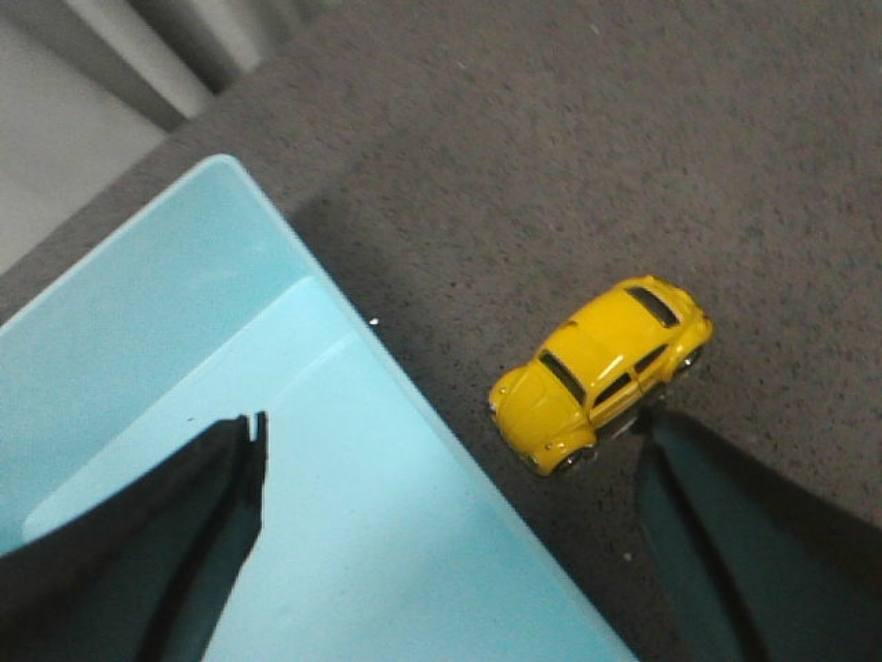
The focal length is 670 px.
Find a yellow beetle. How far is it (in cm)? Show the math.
Location: (611, 357)
Edge pixels: (511, 447), (688, 293)
Apparent size = sqrt((688 - 511)**2 + (447 - 293)**2) = 235 px
Physical size ~ 10.4 cm
Distance = focal length * physical size / apparent size = 670 * 10.4 / 235 = 29.7 cm
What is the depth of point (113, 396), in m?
0.371
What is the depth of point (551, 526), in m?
0.296
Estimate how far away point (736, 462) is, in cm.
8.7
